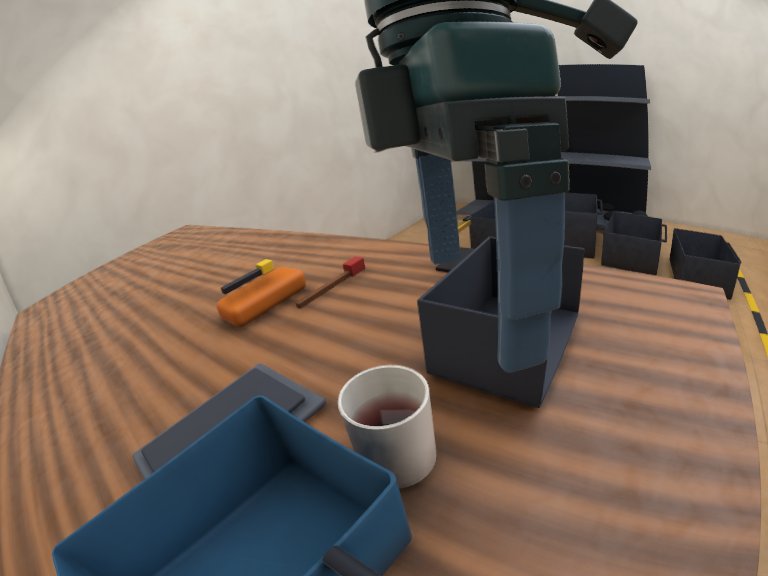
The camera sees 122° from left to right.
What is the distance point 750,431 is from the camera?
0.196 metres

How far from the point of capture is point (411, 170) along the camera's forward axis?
3631mm

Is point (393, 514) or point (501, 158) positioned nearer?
point (501, 158)

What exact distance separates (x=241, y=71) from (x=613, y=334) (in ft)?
8.236

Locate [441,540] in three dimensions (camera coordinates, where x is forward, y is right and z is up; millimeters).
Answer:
(216, 42, -185)

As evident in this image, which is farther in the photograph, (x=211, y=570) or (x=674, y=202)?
(x=674, y=202)

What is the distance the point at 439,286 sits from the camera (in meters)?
0.367

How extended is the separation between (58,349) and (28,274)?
48.85 inches

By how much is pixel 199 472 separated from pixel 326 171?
9.039 feet

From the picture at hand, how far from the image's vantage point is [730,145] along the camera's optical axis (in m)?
2.061

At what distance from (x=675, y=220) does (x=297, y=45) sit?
3.834 m

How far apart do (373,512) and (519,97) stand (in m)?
0.201

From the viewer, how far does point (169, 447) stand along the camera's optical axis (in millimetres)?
307

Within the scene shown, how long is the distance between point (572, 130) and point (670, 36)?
4.876 feet

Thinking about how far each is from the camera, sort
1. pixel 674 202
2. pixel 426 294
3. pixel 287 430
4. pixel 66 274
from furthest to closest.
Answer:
1. pixel 674 202
2. pixel 66 274
3. pixel 426 294
4. pixel 287 430

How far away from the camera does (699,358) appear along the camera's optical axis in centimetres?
30.1

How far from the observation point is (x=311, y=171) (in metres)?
2.626

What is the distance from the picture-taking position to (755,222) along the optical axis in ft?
7.045

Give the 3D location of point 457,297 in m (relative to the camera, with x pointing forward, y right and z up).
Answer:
(0.405, 0.084, -0.011)

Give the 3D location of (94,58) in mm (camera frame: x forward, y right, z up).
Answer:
(1214, -1573, 1247)

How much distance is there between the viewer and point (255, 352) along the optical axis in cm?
48.4

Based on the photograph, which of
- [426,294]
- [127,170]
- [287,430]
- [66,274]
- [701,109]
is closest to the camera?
[287,430]

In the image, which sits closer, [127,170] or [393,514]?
[393,514]
